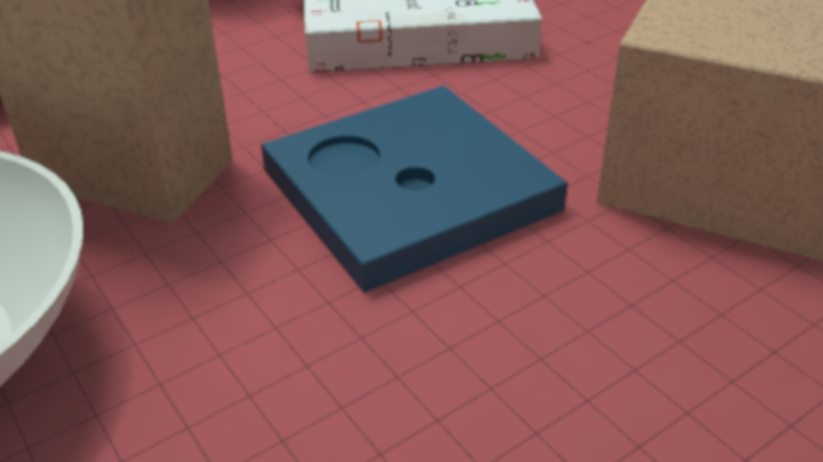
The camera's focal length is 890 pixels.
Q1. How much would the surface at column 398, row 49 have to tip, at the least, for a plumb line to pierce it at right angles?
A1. approx. 90 degrees

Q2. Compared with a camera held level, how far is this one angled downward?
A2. approx. 40 degrees

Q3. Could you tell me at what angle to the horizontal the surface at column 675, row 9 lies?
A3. approx. 0 degrees

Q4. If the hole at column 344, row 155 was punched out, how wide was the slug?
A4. approx. 27 millimetres

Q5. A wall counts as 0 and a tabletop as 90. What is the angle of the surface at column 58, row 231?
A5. approx. 31 degrees

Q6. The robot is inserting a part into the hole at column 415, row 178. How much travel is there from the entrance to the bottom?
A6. approx. 6 millimetres

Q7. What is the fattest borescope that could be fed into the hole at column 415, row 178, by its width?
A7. approx. 14 millimetres

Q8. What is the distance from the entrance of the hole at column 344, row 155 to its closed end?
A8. approx. 4 millimetres

